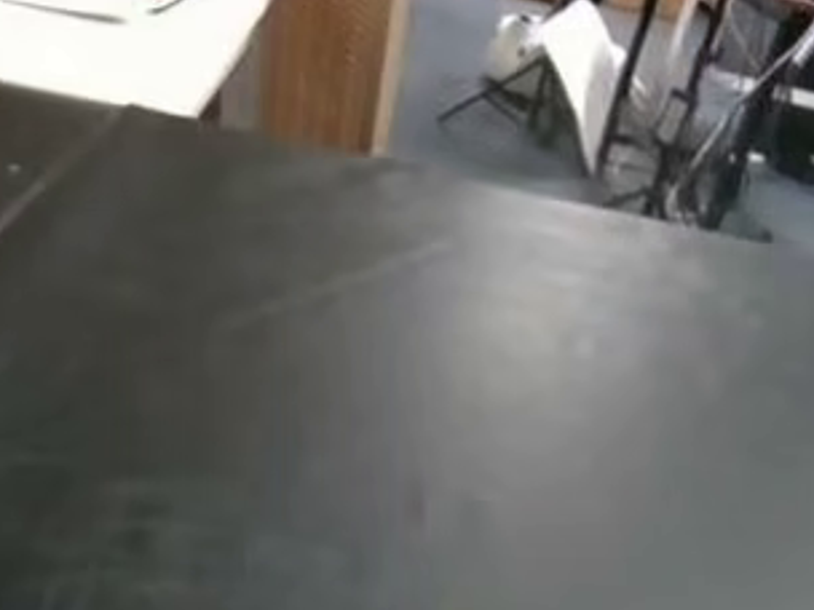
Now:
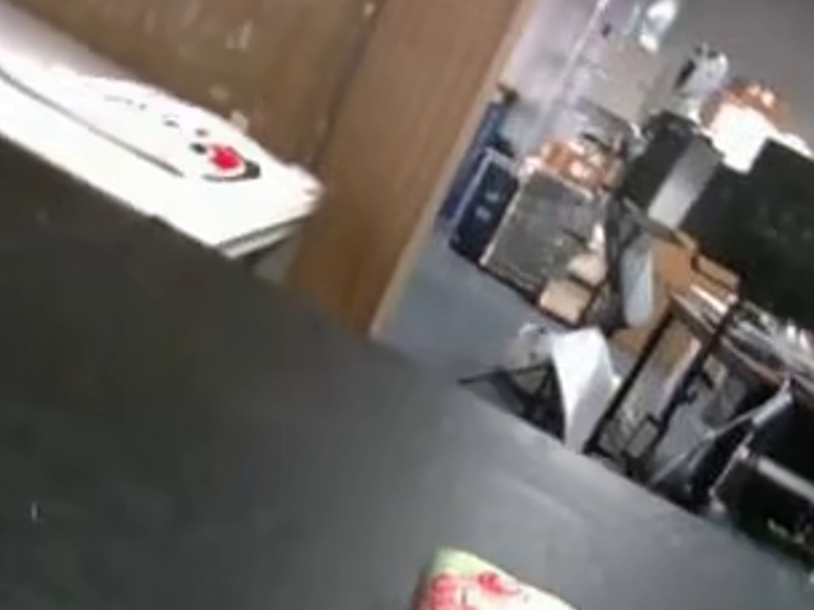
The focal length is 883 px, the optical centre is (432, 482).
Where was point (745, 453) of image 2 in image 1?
[778, 92]
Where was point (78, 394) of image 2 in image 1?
[181, 423]
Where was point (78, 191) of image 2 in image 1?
[36, 107]
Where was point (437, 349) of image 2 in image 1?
[417, 78]
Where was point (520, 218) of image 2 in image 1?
out of view
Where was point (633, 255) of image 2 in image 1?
out of view
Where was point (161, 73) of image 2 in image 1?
out of view
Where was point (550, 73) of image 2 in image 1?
out of view
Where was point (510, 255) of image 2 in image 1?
out of view
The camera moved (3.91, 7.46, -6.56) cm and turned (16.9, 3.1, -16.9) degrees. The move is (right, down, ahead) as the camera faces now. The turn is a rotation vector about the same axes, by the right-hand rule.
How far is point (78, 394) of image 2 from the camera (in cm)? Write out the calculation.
Same point in image 1: (181, 423)
Lens distortion: small
With the camera's turn undone = (181, 423) rotated by (-16.9, -3.1, 16.9) degrees = (116, 603)
Shift in y = 603 - 394 = 209 px
Pixels from centre = 603 - 482 = 121 px
Depth = (focal length * move down - pixels from centre * move ahead) / shift = (883 * 7.46 - 121 * (-6.56)) / 209 = (6587.18 - (-793.76)) / 209 = 7380.94 / 209 = 35.3 cm
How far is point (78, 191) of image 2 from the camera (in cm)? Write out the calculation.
Same point in image 1: (36, 107)
Lens distortion: small
With the camera's turn undone = (36, 107) rotated by (-16.9, -3.1, 16.9) degrees = (99, 284)
Shift in y = 284 - 191 = 93 px
Pixels from centre = 284 - 482 = -198 px
Depth = (focal length * move down - pixels from centre * move ahead) / shift = (883 * 7.46 - (-198) * (-6.56)) / 93 = (6587.18 - 1298.88) / 93 = 5288.3 / 93 = 56.9 cm
